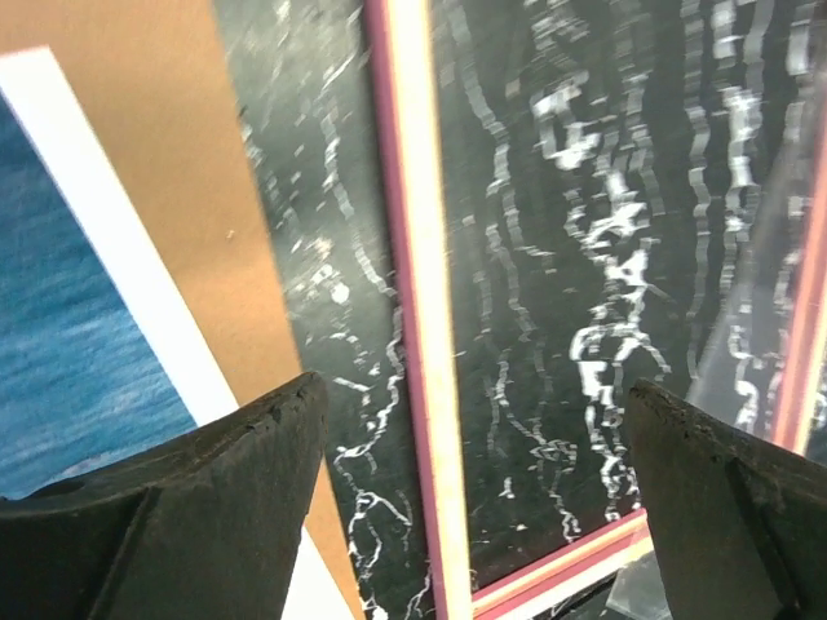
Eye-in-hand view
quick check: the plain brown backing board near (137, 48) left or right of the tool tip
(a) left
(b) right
(a)
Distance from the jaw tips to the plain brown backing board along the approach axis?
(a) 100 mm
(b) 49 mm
(a)
